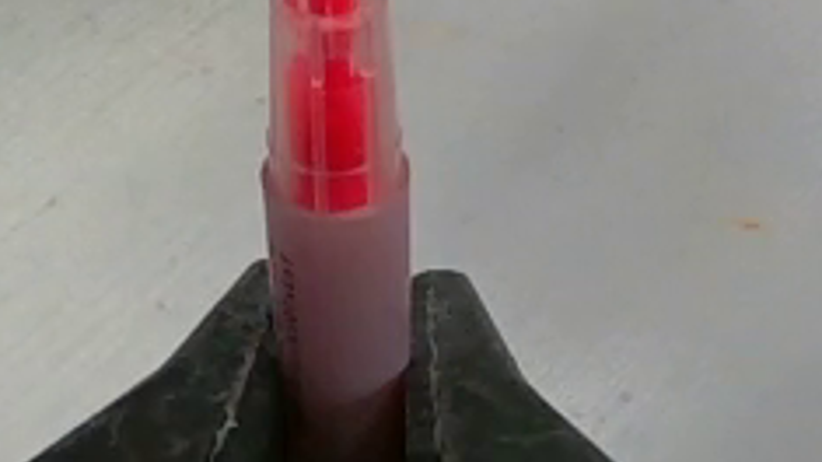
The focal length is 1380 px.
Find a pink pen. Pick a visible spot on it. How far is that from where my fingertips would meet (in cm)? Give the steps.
Where the fingertips would meet: at (361, 301), depth: about 14.9 cm
Pink pen: at (341, 264), depth: about 10.2 cm
Ahead = object depth - fingertip depth = 10.2 - 14.9 = -4.7 cm
Right of the fingertips: about 0.0 cm
Down from the fingertips: about -0.8 cm
Distance = sqrt(ahead^2 + right^2 + down^2) = sqrt((-4.7)^2 + 0.0^2 + (-0.8)^2) = 4.8 cm
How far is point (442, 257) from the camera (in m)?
0.349
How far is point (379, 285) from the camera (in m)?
0.106
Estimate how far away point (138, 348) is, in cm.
31.7
